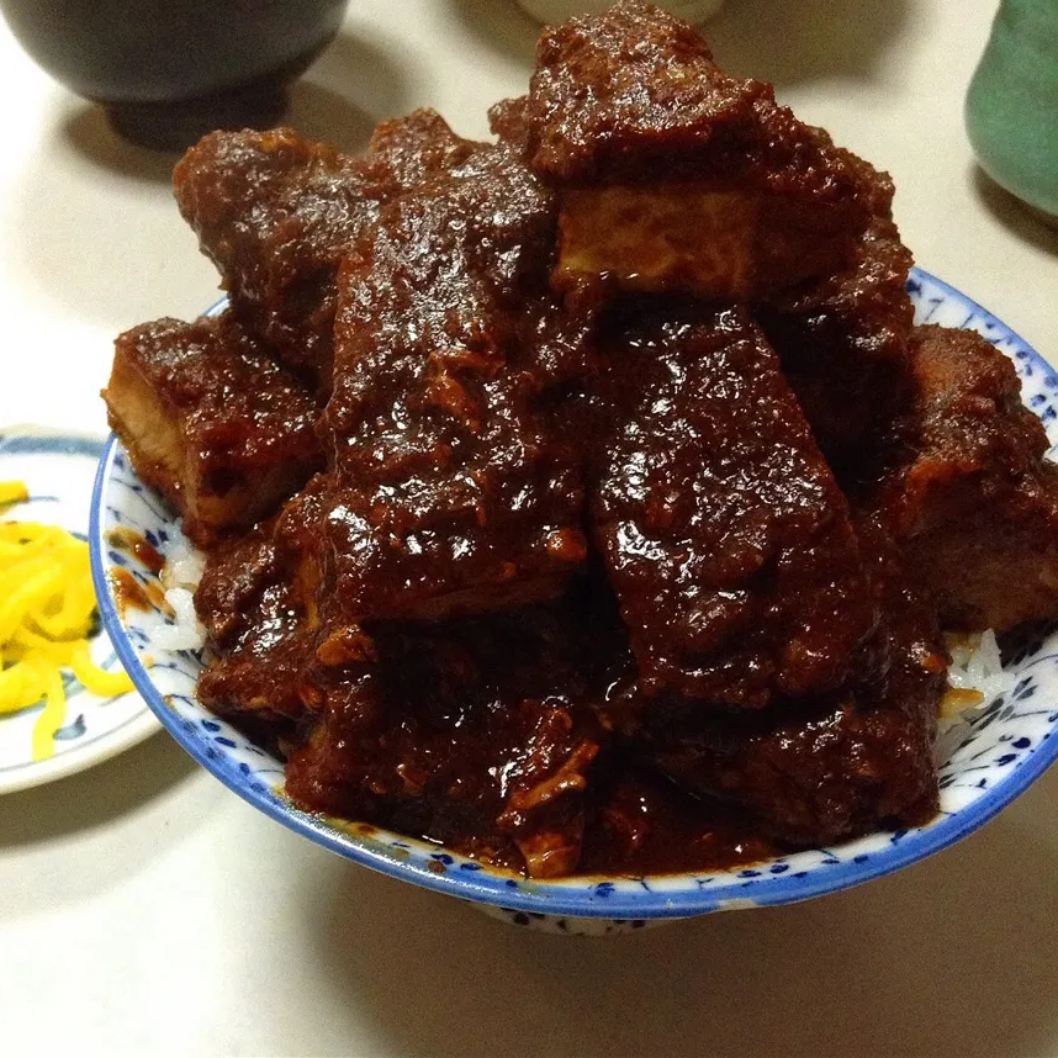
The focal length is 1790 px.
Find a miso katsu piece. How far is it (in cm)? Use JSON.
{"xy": [720, 516], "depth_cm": 26.7}
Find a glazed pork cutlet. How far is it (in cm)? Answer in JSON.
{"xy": [446, 408], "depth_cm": 26.9}
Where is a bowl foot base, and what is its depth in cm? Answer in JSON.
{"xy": [586, 4], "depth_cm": 52.7}
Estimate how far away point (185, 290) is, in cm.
45.4
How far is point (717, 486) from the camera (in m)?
0.269
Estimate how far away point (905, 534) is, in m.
0.285
